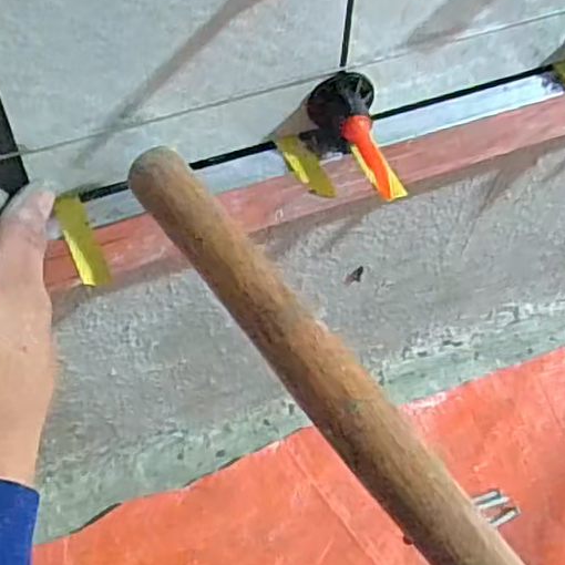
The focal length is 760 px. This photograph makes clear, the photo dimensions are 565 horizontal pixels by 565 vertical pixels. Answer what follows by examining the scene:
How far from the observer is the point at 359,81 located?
0.35 meters

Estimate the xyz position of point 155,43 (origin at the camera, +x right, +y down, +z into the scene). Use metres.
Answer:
(-0.051, -0.095, 0.296)

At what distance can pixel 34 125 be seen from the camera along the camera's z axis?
0.998ft

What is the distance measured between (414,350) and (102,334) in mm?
347

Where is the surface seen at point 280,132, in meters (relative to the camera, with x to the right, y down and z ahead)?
(-0.001, -0.073, 0.363)

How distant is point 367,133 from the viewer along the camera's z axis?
0.35 meters

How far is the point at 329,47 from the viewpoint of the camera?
13.17 inches

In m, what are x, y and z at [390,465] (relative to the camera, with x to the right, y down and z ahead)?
(0.035, 0.059, 0.250)

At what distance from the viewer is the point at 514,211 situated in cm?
58.5

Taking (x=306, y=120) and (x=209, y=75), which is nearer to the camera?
(x=209, y=75)

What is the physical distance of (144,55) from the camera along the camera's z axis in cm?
29.9

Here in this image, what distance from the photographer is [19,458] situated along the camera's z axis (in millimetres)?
279

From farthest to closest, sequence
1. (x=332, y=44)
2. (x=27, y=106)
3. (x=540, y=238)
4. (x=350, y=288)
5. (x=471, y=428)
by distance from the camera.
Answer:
(x=471, y=428) > (x=540, y=238) > (x=350, y=288) > (x=332, y=44) > (x=27, y=106)

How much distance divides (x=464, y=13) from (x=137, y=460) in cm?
46.8

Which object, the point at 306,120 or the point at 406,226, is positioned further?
the point at 406,226

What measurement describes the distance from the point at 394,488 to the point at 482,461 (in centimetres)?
48.0

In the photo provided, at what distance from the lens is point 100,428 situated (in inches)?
23.68

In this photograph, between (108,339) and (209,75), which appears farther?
(108,339)

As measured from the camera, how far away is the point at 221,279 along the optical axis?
0.29 m

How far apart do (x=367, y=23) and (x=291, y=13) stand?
0.04 m

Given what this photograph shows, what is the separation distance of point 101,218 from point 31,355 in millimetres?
81

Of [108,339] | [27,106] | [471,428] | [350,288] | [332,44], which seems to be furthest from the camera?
[471,428]

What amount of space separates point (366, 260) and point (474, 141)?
16.8cm
